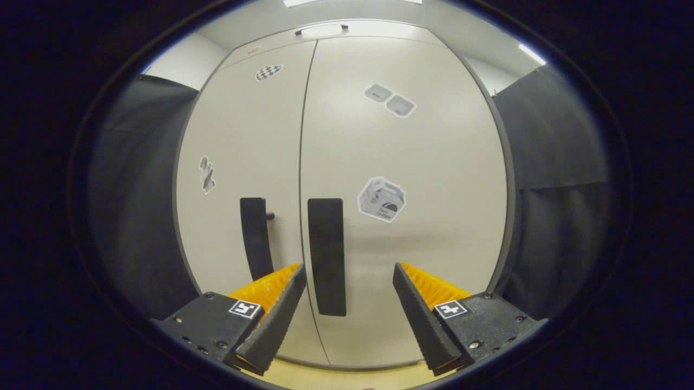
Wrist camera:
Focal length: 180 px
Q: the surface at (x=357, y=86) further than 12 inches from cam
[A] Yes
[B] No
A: B
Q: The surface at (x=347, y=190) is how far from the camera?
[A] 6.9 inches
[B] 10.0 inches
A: A
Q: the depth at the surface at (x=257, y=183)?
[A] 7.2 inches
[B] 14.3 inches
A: A
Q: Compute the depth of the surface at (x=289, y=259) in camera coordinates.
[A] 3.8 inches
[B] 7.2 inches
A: B
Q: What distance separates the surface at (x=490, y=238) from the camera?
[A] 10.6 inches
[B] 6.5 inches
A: B
